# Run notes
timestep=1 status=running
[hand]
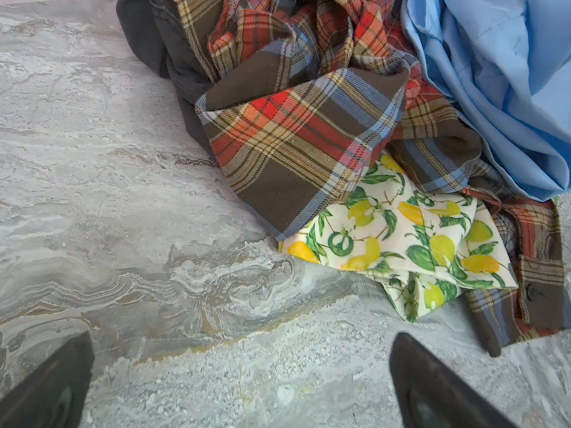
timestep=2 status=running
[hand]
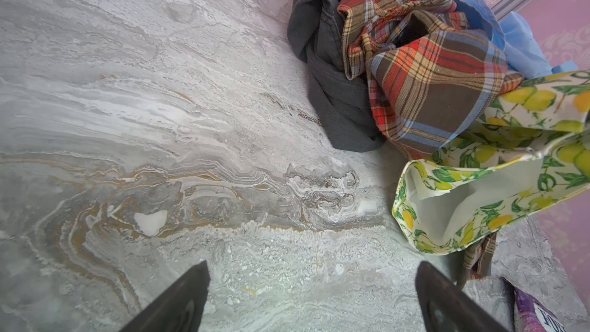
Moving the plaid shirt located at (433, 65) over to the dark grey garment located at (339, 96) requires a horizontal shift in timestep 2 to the left.
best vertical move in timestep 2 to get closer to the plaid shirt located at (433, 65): up
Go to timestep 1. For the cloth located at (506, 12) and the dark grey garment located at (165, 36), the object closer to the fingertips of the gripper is the dark grey garment.
